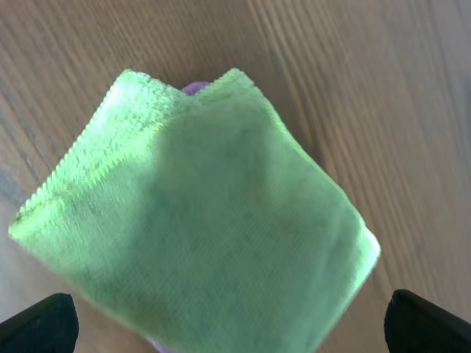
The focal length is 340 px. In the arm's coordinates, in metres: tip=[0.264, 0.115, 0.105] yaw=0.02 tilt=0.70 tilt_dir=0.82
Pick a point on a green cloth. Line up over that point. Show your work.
Green cloth: at (188, 219)
Spot straight below the gripper: (164, 275)
Offset right in the picture ~ 0.012 m
Offset up in the picture ~ 0.022 m
Picture right, in the arm's axes = (cos(yaw), sin(yaw)) = (cos(0.02), sin(0.02)) = (1.000, 0.020)
Picture up, in the arm's axes = (-sin(yaw), cos(yaw)) = (-0.020, 1.000)
Move = offset right * picture right + offset up * picture up = 0.012 * (1.000, 0.020) + 0.022 * (-0.020, 1.000) = (0.012, 0.022) m
Goal = tip + move = (0.264, 0.115) + (0.012, 0.022) = (0.276, 0.137) m
Distance to move = sqrt(0.012**2 + 0.022**2) = 0.025 m
Already lined up (within 0.02 m)? 0.025 >= 0.02, so no
